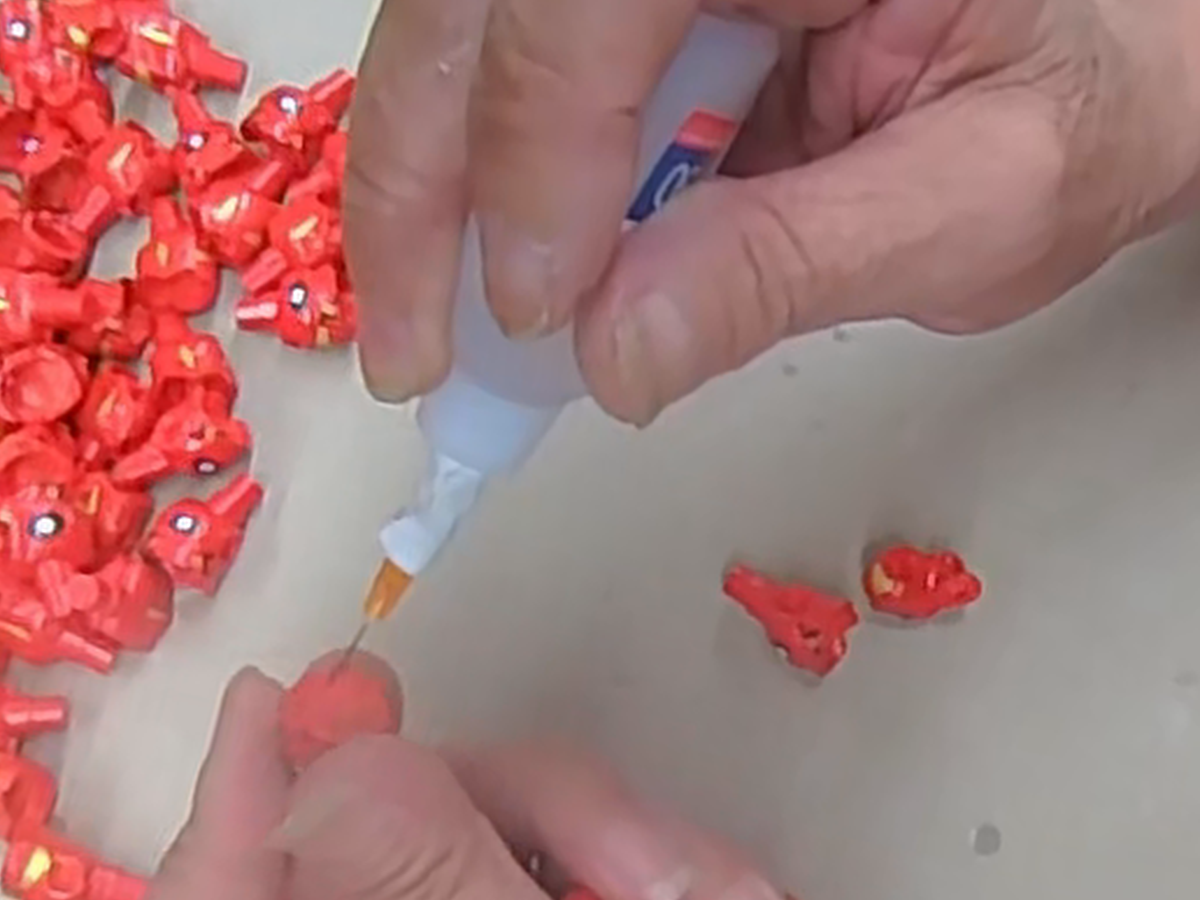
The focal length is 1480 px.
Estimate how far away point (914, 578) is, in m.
0.286
